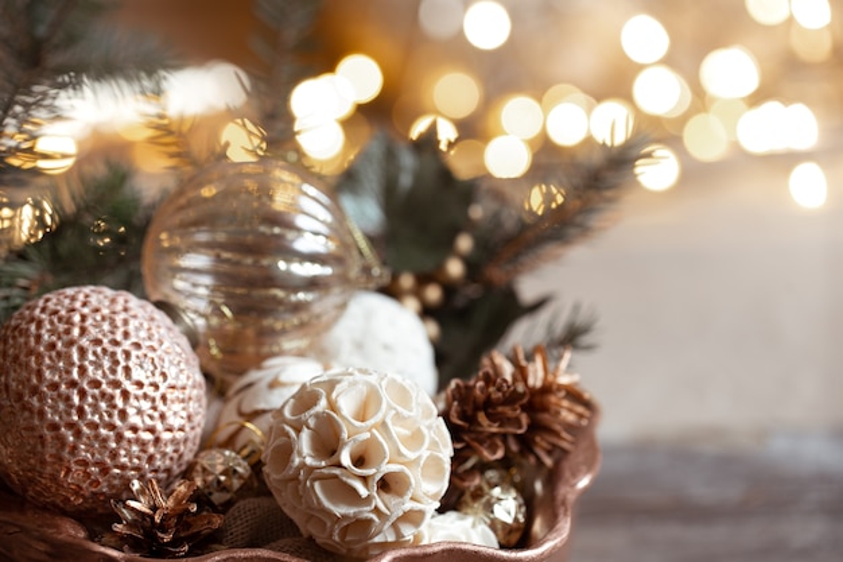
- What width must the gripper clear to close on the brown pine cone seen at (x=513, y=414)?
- 45 millimeters
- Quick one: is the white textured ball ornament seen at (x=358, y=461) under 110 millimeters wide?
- Yep
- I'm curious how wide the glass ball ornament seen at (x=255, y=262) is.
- 85 millimeters
